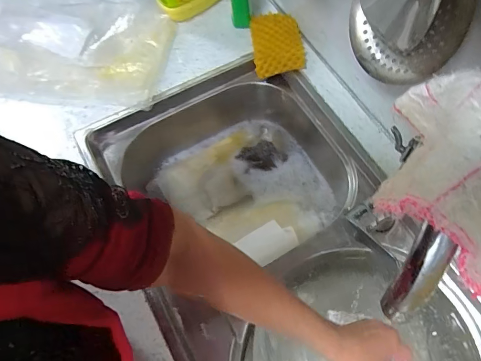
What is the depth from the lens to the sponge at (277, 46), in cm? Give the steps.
Edges: (272, 13), (282, 74)
True size across the line of sight ≈ 11.6 cm
Apparent size = √((282 − 272)² + (74 − 13)²) = 62 px
Focal length ≈ 350 px
Depth = focal length × true size ÷ apparent size = 350 × 11.6 ÷ 62 = 65.5 cm
